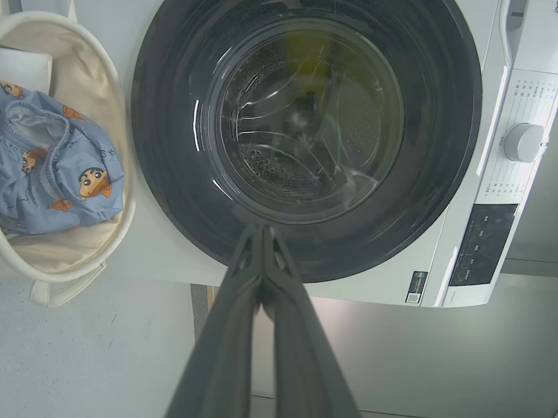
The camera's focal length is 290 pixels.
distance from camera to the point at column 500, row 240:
47.6 cm
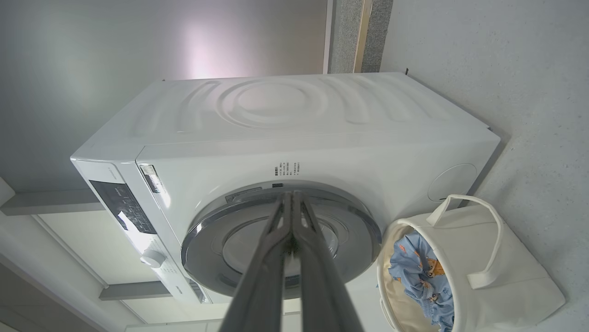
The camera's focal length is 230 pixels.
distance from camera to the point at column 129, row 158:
39.0 cm
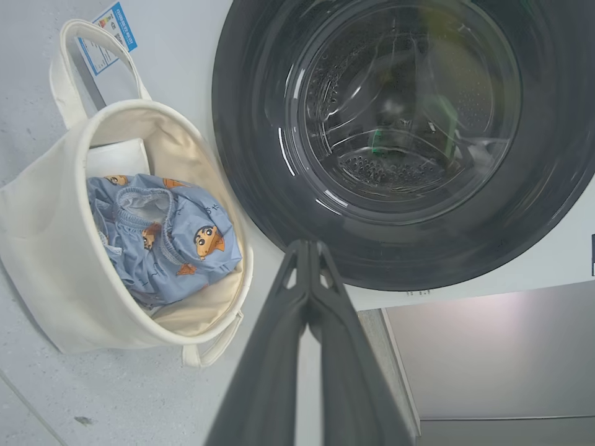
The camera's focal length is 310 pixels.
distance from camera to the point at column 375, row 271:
45.5 cm
